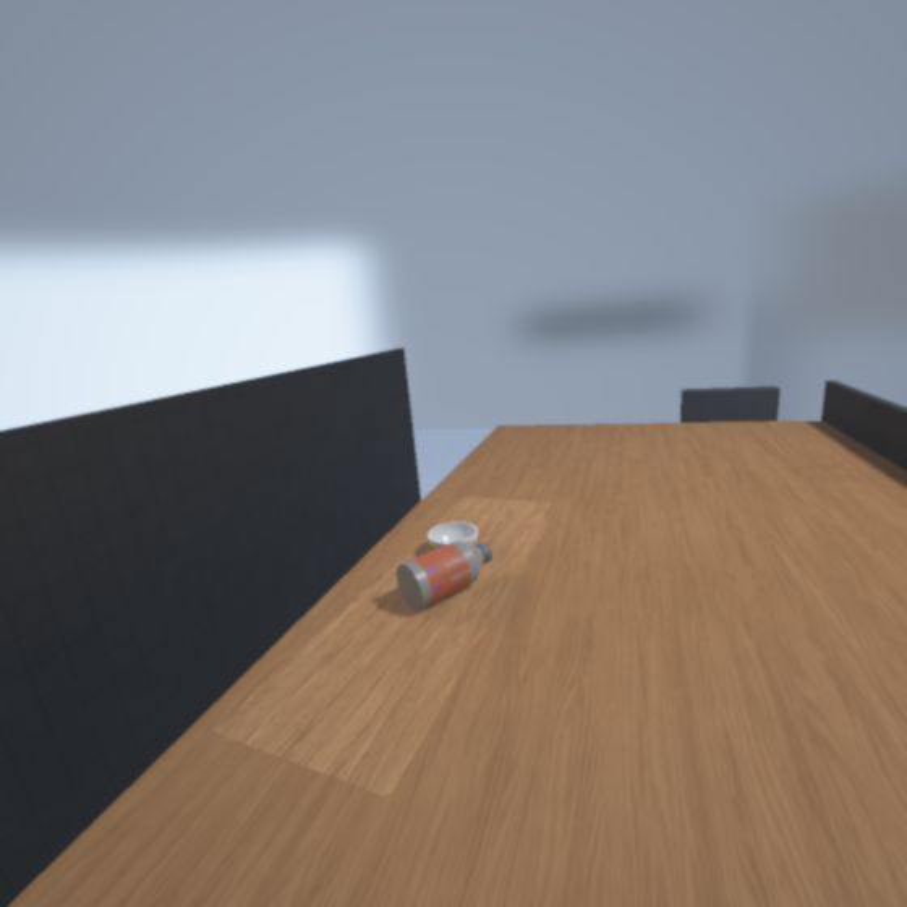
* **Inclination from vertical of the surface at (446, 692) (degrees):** 89 deg
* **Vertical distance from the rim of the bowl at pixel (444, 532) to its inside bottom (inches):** 1.1 in
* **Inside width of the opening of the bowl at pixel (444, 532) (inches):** 3.0 in
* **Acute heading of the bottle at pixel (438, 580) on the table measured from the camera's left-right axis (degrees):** 38 deg
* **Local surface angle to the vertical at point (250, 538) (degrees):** 0 deg
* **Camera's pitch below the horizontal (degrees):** 15 deg
